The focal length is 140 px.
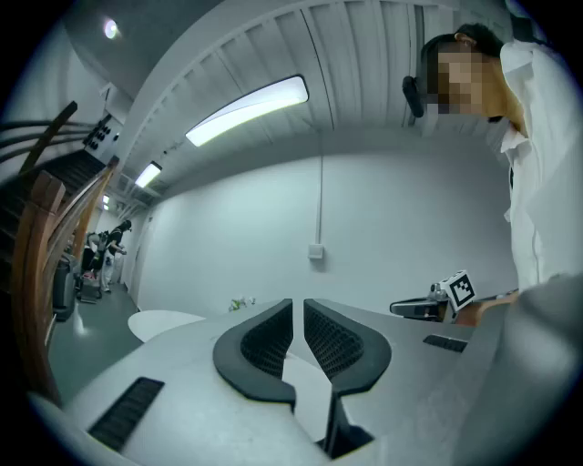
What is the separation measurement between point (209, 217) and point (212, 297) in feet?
2.61

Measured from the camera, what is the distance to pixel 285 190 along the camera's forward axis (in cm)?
108.1

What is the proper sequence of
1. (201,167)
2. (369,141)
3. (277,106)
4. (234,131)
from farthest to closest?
(201,167) > (234,131) > (369,141) > (277,106)

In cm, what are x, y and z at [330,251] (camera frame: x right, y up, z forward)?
(21.5, -11.5, 80.4)

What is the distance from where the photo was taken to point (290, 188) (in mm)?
1071

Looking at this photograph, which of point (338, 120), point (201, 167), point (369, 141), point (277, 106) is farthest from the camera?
point (201, 167)

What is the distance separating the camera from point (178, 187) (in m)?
2.02

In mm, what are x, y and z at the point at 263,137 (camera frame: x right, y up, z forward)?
(-348, 1080, 1367)

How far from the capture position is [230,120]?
0.85 meters

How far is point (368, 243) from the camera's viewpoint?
0.74 metres

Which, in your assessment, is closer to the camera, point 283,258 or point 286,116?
point 283,258

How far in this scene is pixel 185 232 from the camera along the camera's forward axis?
141.2 centimetres

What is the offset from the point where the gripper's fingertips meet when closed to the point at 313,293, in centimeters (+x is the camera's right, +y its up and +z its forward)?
(10.5, -30.0, 64.3)

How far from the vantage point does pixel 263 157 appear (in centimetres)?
135.0

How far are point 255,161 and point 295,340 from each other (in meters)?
1.63

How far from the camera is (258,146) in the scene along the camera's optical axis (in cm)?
147.7

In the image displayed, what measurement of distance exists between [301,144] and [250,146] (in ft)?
2.22

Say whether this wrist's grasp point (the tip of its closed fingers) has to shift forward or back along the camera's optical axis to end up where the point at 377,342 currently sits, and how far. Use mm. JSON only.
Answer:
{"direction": "back", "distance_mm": 64}

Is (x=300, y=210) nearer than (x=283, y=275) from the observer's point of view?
No

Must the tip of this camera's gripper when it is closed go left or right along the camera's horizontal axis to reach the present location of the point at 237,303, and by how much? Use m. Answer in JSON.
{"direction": "left", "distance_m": 0.346}

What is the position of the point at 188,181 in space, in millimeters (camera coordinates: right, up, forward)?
(-1796, 865, 1913)

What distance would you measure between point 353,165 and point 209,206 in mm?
1485

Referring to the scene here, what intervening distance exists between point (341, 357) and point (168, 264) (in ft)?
6.86

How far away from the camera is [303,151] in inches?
46.41

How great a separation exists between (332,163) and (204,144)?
163.3 cm

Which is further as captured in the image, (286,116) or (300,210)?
(286,116)

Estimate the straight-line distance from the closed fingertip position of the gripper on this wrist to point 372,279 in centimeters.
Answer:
72.9
